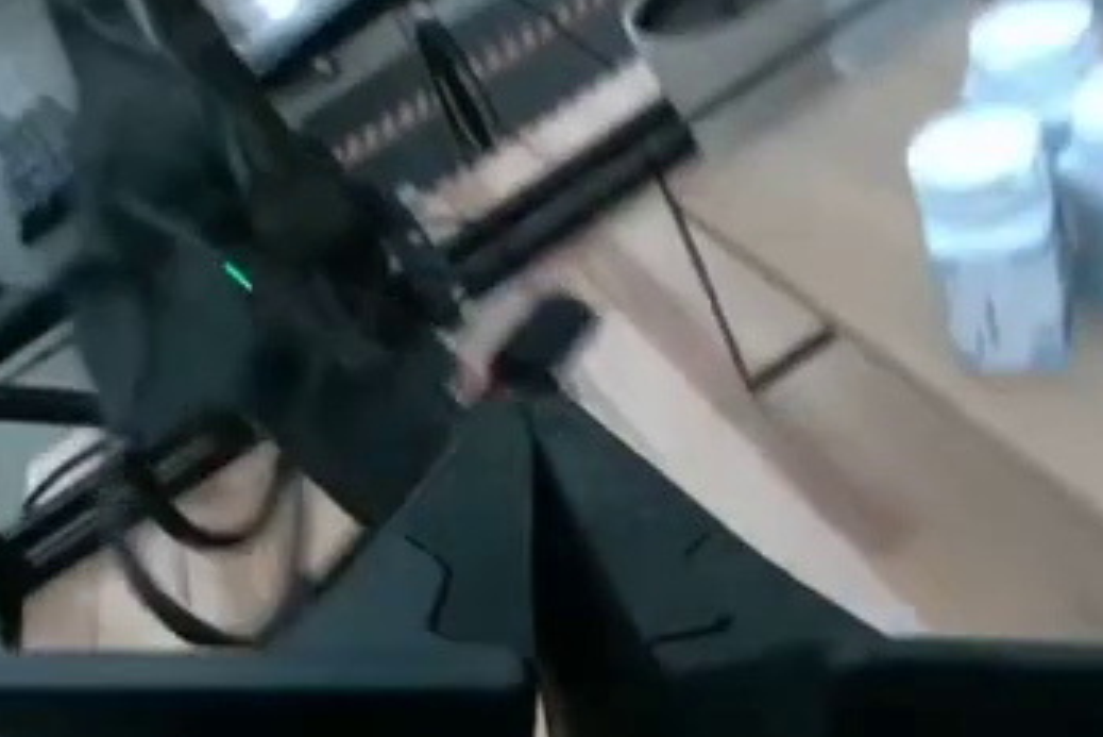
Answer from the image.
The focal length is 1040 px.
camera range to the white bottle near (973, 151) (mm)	332
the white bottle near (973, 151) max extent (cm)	9.4
